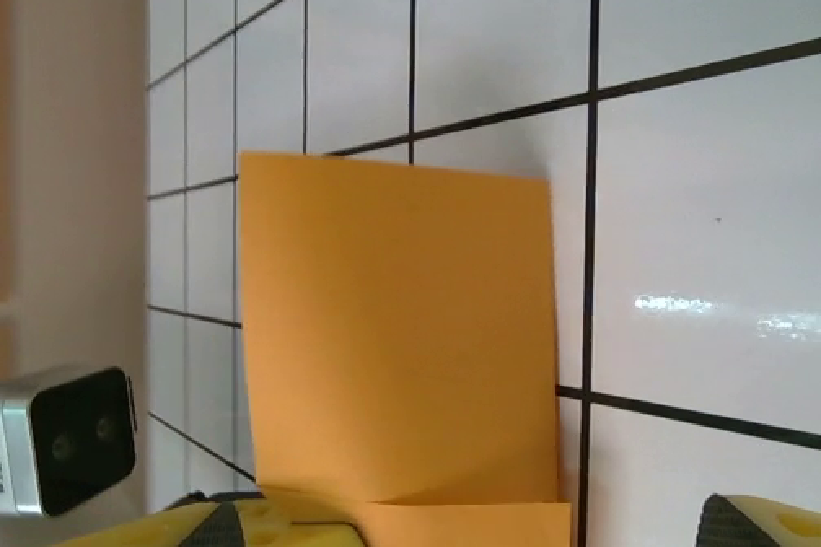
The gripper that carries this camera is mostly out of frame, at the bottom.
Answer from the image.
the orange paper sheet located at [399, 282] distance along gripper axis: 0.121 m
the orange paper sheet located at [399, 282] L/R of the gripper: left
